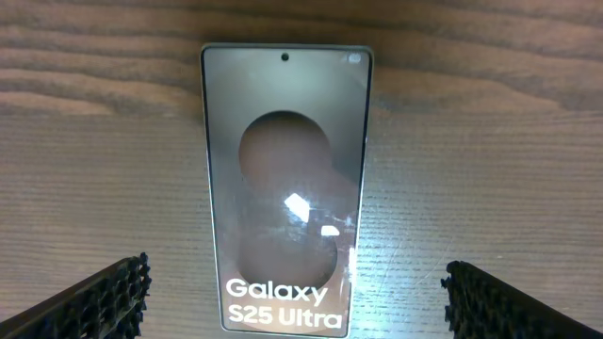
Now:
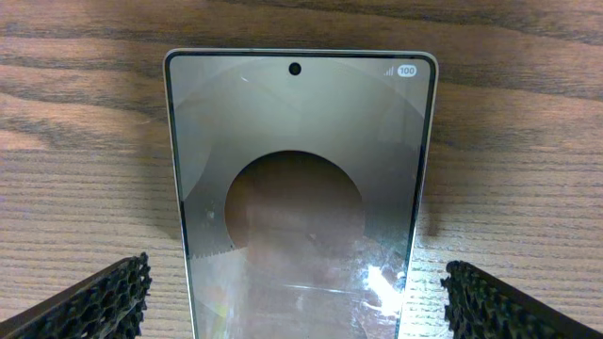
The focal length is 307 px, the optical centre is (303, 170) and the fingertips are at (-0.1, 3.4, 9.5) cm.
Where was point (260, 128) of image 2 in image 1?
[262, 96]
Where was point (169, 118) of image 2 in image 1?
[202, 93]
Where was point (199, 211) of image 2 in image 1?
[220, 156]
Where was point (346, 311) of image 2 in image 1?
[321, 223]
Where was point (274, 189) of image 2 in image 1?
[272, 137]
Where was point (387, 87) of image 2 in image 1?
[342, 69]
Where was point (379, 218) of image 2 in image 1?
[340, 156]
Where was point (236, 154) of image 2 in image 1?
[246, 115]
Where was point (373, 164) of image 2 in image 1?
[335, 119]
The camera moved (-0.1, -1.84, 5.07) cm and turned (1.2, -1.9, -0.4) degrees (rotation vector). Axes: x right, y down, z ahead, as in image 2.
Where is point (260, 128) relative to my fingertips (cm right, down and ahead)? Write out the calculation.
In image 1: (262, 96)
Lens distortion: small
With the camera's turn undone = (262, 96) rotated by (-1.2, 1.9, 0.4) degrees = (273, 103)
Disparity in y = 103 - 128 = -25 px
Pixels from centre = 103 - 170 = -67 px
Depth = (focal length * move down - pixels from centre * move ahead) / disparity = (307 * (-1.84) - (-67) * 5.07) / (-25) = (-564.88 - (-339.69)) / (-25) = -225.19 / (-25) = 9.0 cm
Right of the camera = (x - centre x) * depth / focal length = (260 - 303) * 9.0 / 307 = -1.3 cm
Down from the camera = (y - centre y) * depth / focal length = (128 - 170) * 9.0 / 307 = -1.2 cm
From the fingertips = (right, down, depth) - fingertips = (-1.3, -1.2, 9.0) - (-0.1, 3.4, 9.5) = (-1.2, -4.6, -0.5) cm
Would the fingertips close on that exact spot? no
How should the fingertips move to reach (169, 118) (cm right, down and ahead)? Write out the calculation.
In image 1: (202, 93)
Lens distortion: small
With the camera's turn undone = (202, 93) rotated by (-1.2, 1.9, 0.4) degrees = (214, 100)
Disparity in x = 214 - 169 = 45 px
Pixels from centre = 214 - 303 = -89 px
Depth = (focal length * move right - pixels from centre * move ahead) / disparity = (307 * (-0.1) - (-89) * 5.07) / 45 = (-30.7 - (-451.23)) / 45 = 420.53 / 45 = 9.3 cm
Right of the camera = (x - centre x) * depth / focal length = (169 - 303) * 9.3 / 307 = -4.1 cm
Down from the camera = (y - centre y) * depth / focal length = (118 - 170) * 9.3 / 307 = -1.6 cm
From the fingertips = (right, down, depth) - fingertips = (-4.1, -1.6, 9.3) - (-0.1, 3.4, 9.5) = (-4.0, -5.0, -0.2) cm
Would the fingertips close on that exact spot? no
